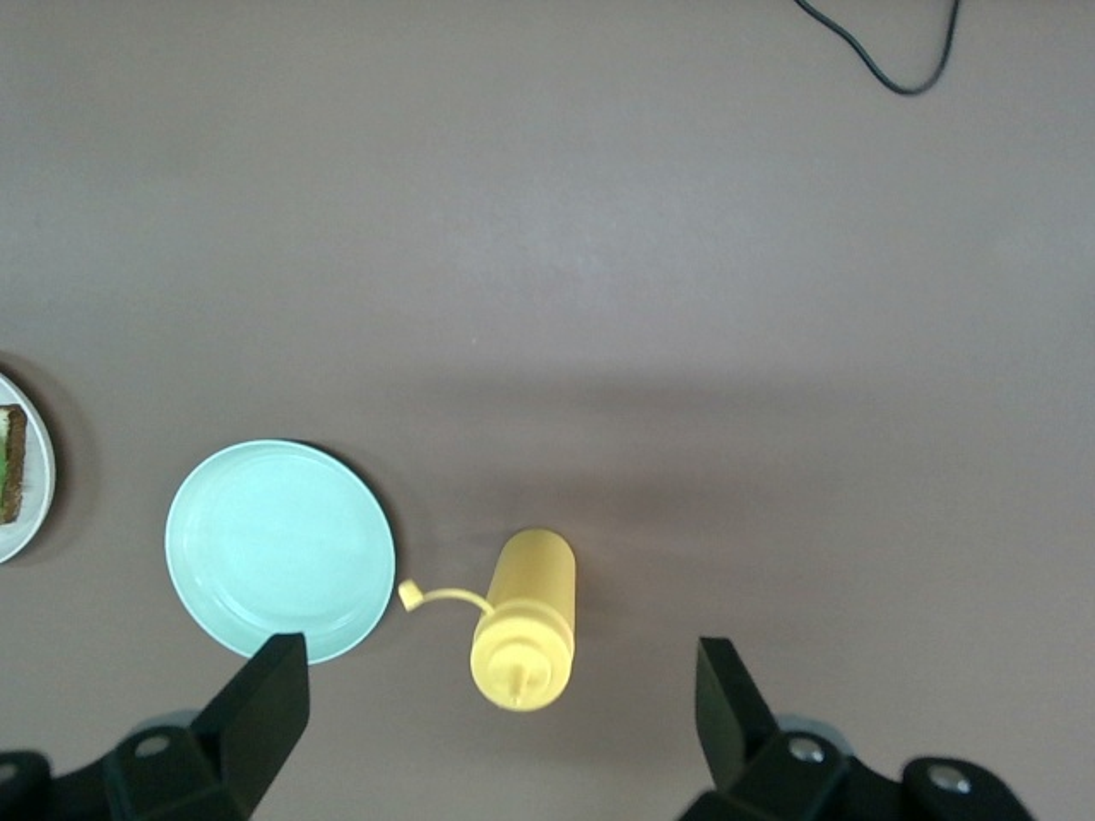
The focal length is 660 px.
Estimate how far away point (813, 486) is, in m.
0.528
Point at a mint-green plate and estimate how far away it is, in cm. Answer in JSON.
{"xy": [279, 537], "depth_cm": 56.7}
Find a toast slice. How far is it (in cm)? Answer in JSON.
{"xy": [12, 419], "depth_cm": 56.2}
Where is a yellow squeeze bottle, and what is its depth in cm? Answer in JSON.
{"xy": [522, 645], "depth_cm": 38.7}
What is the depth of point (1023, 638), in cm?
53.5
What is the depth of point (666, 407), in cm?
52.8
